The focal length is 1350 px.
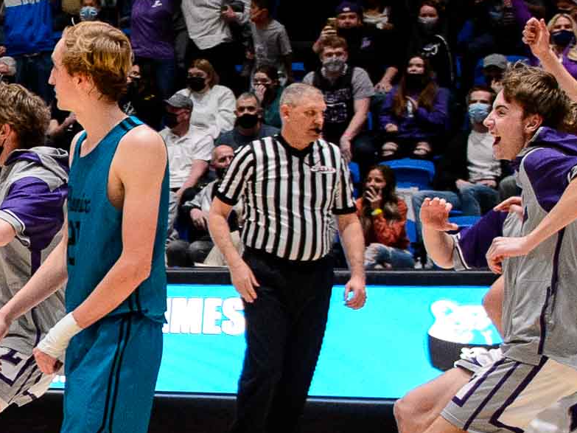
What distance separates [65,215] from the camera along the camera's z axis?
4148mm

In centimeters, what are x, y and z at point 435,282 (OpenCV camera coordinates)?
(88, 40, 823)

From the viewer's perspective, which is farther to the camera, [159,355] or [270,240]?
[270,240]

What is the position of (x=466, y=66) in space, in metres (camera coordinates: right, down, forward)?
(1.54, -1.30, 11.99)

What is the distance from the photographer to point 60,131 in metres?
11.2

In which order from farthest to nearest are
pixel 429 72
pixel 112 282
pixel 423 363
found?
pixel 429 72 → pixel 423 363 → pixel 112 282

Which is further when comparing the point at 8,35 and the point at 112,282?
the point at 8,35

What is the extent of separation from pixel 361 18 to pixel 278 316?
581 cm

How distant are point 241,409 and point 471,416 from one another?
2.56 m

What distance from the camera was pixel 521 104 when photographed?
4.54 meters

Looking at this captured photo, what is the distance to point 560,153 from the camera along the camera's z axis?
4.41 metres

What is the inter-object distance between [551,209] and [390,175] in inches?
220

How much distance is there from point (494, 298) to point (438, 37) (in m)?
6.97

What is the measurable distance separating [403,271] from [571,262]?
12.7ft

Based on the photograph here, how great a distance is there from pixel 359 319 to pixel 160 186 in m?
4.83

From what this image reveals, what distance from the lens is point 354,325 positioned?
329 inches

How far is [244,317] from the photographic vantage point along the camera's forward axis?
7.74 meters

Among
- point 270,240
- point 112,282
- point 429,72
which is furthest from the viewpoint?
point 429,72

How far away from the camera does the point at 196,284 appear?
8588 millimetres

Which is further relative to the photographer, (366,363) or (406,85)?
(406,85)

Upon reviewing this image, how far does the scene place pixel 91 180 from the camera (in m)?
3.76

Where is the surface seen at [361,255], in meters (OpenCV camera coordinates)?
(0.36, 0.20, 6.85)

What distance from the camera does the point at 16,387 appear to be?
186 inches
